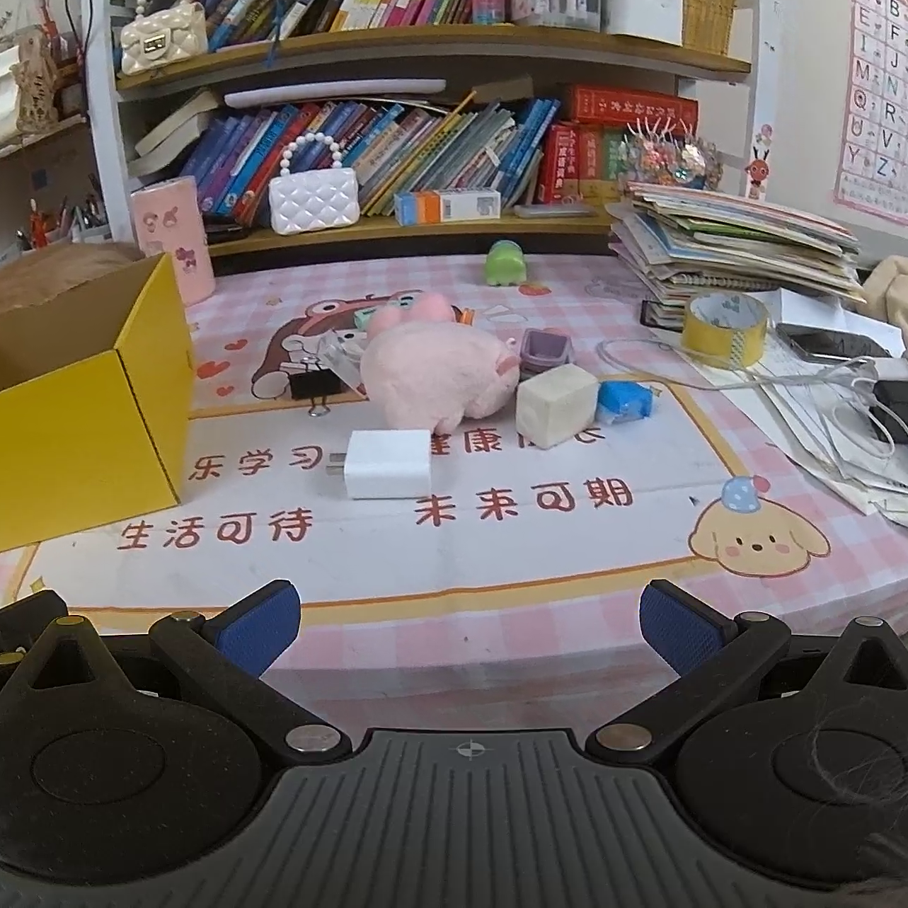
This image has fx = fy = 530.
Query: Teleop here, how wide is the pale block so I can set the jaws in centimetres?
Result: 6.2
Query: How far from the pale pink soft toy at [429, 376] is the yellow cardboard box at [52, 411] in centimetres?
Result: 23.9
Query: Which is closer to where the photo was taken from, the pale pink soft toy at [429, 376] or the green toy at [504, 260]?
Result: pale pink soft toy
